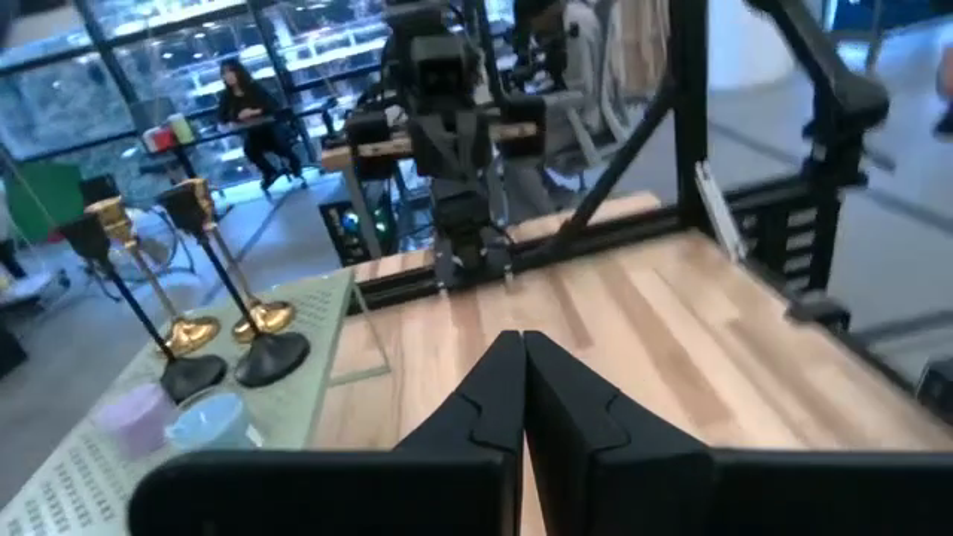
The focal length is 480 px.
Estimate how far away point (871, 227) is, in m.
2.127
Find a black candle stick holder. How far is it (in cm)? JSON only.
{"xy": [197, 372], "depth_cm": 42.6}
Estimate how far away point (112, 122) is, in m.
4.137
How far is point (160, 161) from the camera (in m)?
4.166
